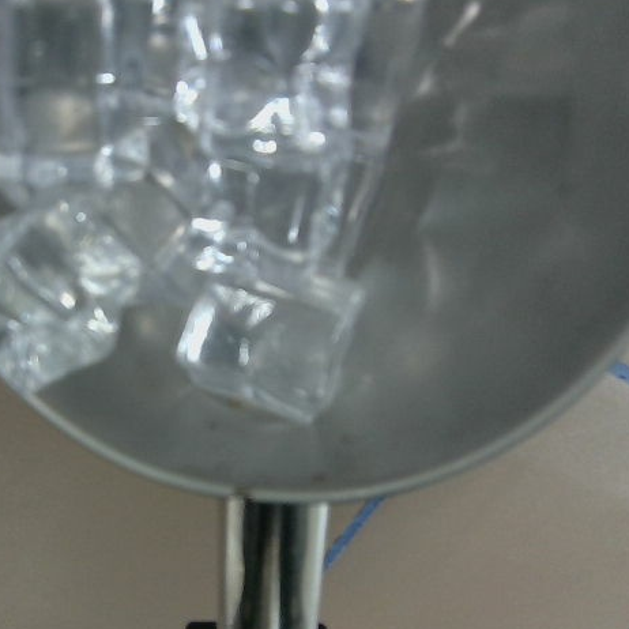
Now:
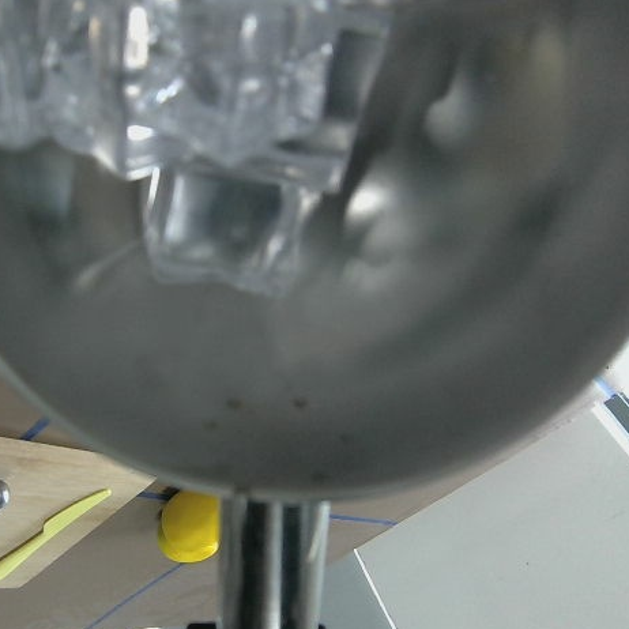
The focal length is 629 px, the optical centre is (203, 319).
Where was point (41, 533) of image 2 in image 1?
out of view
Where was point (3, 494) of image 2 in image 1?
out of view
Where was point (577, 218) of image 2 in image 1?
out of view
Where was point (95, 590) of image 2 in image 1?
out of view
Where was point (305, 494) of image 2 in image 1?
on the gripper
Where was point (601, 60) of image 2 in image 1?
out of view
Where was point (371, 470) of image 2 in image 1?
on the gripper
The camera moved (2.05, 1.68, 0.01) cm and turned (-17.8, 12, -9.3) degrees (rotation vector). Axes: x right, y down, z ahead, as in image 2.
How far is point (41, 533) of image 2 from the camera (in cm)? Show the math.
In image 1: out of view, so can't triangulate
Depth by eye: about 60.2 cm
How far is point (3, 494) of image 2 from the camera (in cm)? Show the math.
In image 1: out of view, so can't triangulate
Depth by eye: about 49.4 cm
